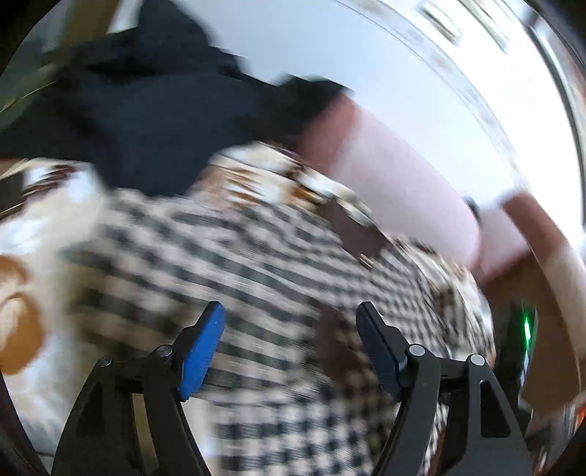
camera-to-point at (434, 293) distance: 0.471 m
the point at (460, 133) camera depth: 0.608 m
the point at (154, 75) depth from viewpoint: 0.193 m
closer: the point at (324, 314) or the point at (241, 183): the point at (324, 314)
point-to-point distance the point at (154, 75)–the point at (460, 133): 0.961 m
